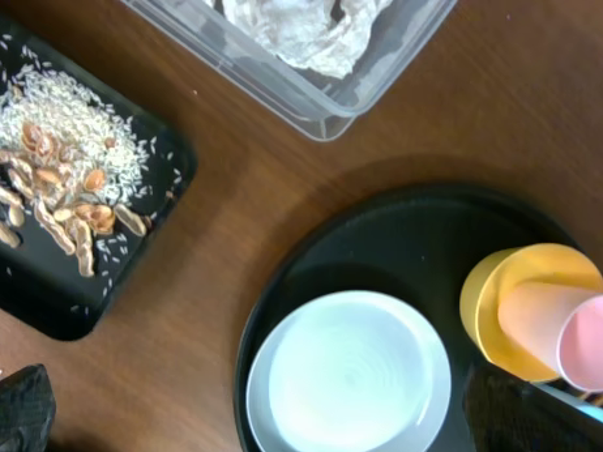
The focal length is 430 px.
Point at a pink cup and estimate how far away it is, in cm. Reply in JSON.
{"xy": [581, 327], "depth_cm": 31.5}
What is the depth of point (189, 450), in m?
0.385
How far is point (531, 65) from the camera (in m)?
0.385
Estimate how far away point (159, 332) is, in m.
0.371
